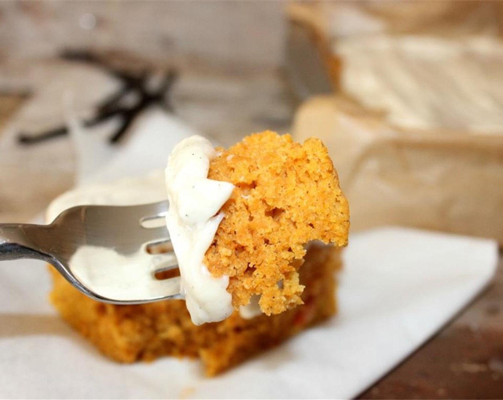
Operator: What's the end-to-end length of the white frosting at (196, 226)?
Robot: About 4.2 cm.
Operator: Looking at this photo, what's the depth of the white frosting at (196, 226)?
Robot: About 18.7 cm.
